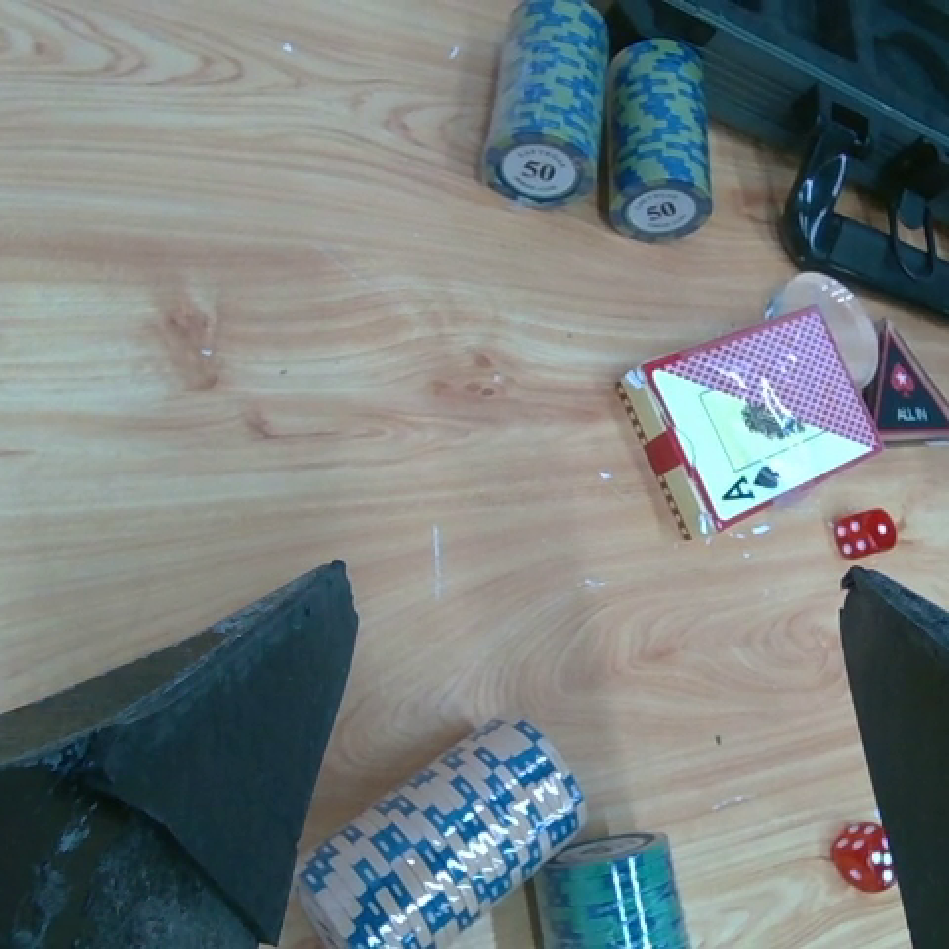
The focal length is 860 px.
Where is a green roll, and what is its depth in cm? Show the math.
Position in the image: (611, 900)
Edges: (534, 890), (677, 890)
Span in the image = 677 - 534 = 143 px
Real span ~ 3.9 cm
Depth = focal length * real span / span in the image = 860 * 3.9 / 143 = 23.5 cm
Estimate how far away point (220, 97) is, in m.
0.275
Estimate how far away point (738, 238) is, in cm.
37.6
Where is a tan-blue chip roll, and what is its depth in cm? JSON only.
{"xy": [445, 841], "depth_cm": 20.6}
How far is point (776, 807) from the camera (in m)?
0.301
